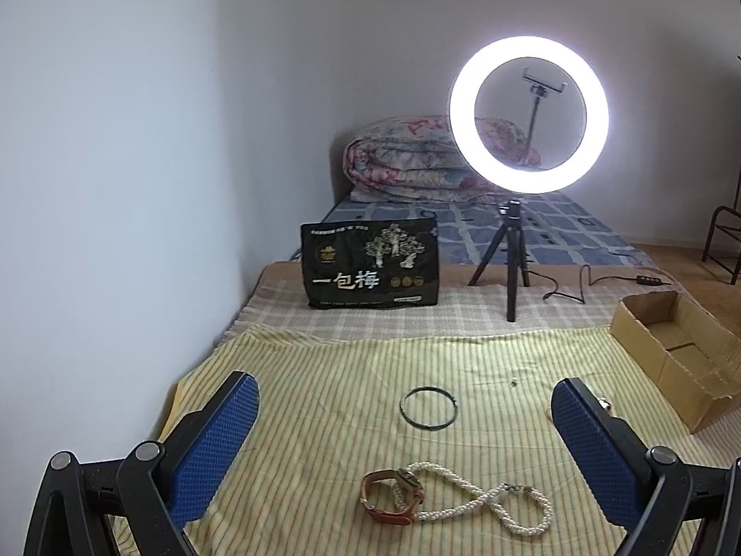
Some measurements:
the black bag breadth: 14.8 centimetres
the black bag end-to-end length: 23.4 centimetres
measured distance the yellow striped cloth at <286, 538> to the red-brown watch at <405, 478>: 13.0 centimetres
